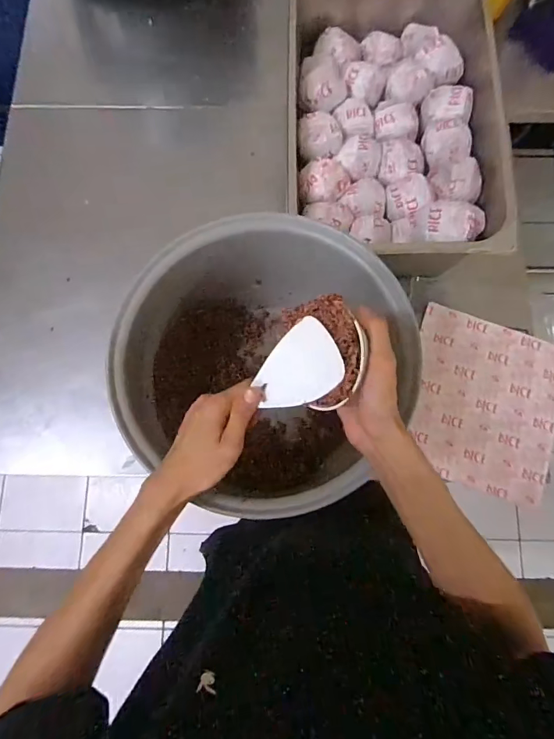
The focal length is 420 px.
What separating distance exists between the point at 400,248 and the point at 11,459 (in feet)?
2.30

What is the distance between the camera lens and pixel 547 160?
1.71m

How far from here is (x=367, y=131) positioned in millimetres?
703

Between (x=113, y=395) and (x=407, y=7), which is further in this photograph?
(x=407, y=7)

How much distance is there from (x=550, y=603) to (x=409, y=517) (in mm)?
1520

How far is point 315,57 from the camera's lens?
0.79m

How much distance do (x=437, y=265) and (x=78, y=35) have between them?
1.04 metres

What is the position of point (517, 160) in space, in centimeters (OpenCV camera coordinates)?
(101.5, -88.2, 178.1)

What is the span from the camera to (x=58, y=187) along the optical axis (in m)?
0.76

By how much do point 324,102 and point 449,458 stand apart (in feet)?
2.03

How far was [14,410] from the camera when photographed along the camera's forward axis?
27.09 inches

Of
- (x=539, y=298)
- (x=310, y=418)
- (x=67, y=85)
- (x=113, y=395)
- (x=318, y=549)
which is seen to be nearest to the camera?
(x=113, y=395)

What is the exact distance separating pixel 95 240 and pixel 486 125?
2.294 feet

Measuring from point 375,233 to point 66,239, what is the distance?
0.53 metres

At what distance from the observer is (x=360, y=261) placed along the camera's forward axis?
20.09 inches

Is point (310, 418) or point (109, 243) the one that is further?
point (109, 243)

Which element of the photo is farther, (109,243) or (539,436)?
(109,243)

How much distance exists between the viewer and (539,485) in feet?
2.15

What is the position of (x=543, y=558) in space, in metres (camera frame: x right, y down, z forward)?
(0.939, 0.666, 1.489)

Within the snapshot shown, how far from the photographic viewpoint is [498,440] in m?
0.68

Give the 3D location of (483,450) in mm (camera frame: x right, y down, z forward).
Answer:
(332, 130, 677)

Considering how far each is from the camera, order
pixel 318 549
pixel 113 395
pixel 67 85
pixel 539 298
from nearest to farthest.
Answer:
pixel 113 395
pixel 318 549
pixel 539 298
pixel 67 85

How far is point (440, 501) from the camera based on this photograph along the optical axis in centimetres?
37.4
